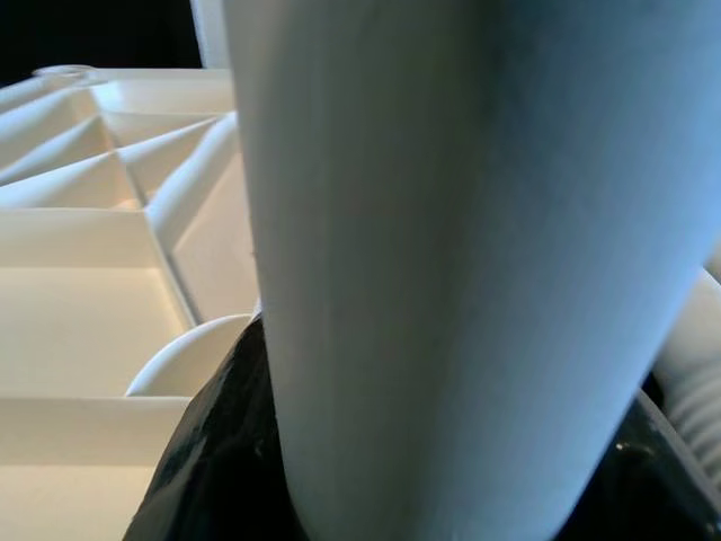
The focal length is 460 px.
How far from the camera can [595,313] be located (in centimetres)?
5.3

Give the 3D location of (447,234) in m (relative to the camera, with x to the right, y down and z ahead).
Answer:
(0.009, -0.003, 0.048)

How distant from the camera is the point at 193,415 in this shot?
0.061 metres

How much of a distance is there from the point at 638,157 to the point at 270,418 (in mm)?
52

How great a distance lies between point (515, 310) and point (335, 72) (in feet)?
0.105

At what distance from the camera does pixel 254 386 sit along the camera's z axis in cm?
6.3

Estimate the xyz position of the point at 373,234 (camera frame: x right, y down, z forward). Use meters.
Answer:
(0.002, -0.003, 0.050)

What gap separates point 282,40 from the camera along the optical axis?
0.147ft

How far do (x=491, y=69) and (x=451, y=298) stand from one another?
0.024 metres

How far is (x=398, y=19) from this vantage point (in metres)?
0.042

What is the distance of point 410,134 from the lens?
45 mm

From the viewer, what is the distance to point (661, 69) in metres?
0.042

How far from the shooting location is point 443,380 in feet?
0.178

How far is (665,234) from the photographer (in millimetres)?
50

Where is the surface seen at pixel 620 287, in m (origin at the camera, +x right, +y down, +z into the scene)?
(0.030, 0.003, 0.052)

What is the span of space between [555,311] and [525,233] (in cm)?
1.1
